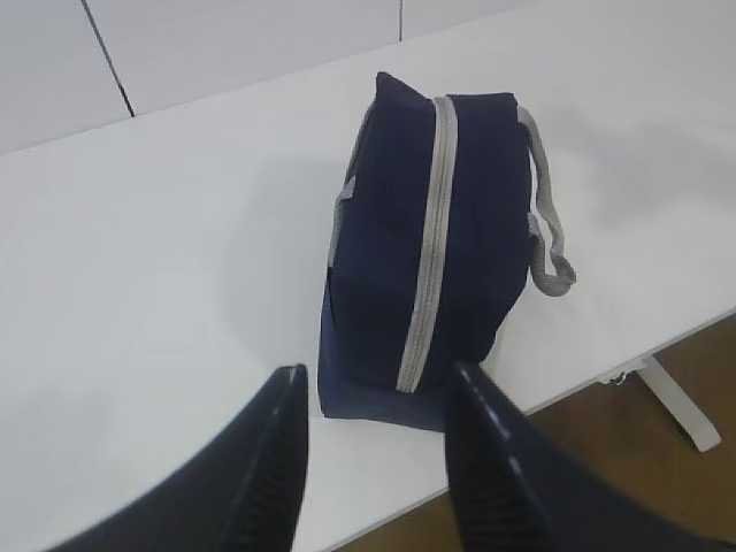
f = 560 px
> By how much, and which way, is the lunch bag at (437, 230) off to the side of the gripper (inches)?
The left-right offset of the lunch bag at (437, 230) with respect to the end effector is 1.6in right.
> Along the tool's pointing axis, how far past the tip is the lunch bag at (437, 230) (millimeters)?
The remaining forward travel before the fingers are even with the lunch bag at (437, 230) is 240mm.
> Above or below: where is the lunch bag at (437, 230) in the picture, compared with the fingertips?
In the picture, the lunch bag at (437, 230) is above the fingertips.
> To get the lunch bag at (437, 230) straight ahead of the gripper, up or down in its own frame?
In the gripper's frame, pointing straight at the lunch bag at (437, 230) requires the gripper to move down.
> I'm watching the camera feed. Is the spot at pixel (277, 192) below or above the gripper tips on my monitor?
The spot at pixel (277, 192) appears above the gripper tips in the picture.
